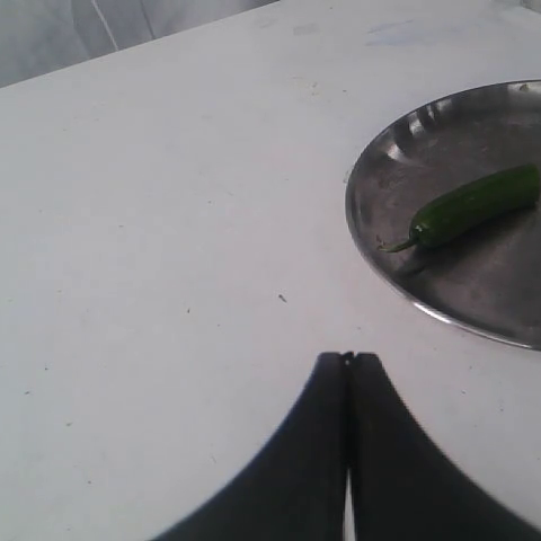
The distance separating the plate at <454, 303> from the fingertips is 19.4 cm.
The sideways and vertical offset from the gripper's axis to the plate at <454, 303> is 6.0 cm right and 6.5 cm down.
